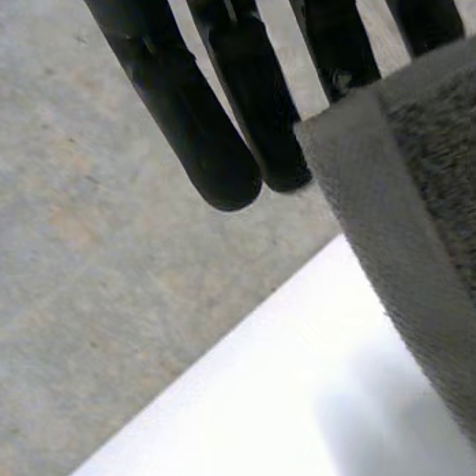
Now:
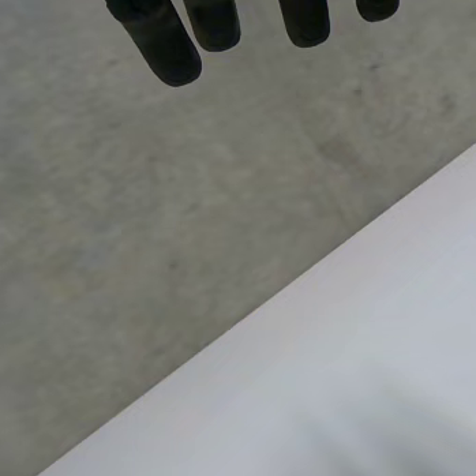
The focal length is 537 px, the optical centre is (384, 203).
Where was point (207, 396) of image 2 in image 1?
[275, 351]
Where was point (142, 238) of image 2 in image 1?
[174, 156]
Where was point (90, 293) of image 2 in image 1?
[117, 233]
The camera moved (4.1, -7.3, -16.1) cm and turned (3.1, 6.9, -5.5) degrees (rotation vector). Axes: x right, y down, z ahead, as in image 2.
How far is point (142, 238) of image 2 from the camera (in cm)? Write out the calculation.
Match in image 1: (174, 156)
Lens distortion: small
With the camera's turn undone = (174, 156) rotated by (-3.1, -6.9, 5.5) degrees = (101, 159)
Disparity in y = 159 − 238 = -79 px
Pixels from centre = 159 − 203 = -44 px
Depth = (focal length × move down − pixels from centre × move ahead) ÷ disparity = (537 × (-7.3) − (-44) × (-16.1)) ÷ (-79) = (-3920.1 − 708.4) ÷ (-79) = -4628.5 ÷ (-79) = 58.6 cm
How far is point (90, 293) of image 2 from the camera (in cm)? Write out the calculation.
Match in image 1: (117, 233)
Lens distortion: small
With the camera's turn undone = (117, 233) rotated by (-3.1, -6.9, 5.5) degrees = (26, 234)
Disparity in x = 26 − 90 = -64 px
Pixels from centre = 26 − 384 = -358 px
Depth = (focal length × move right − pixels from centre × move ahead) ÷ disparity = (537 × 4.1 − (-358) × (-16.1)) ÷ (-64) = (2201.7 − 5763.8) ÷ (-64) = -3562.1 ÷ (-64) = 55.7 cm
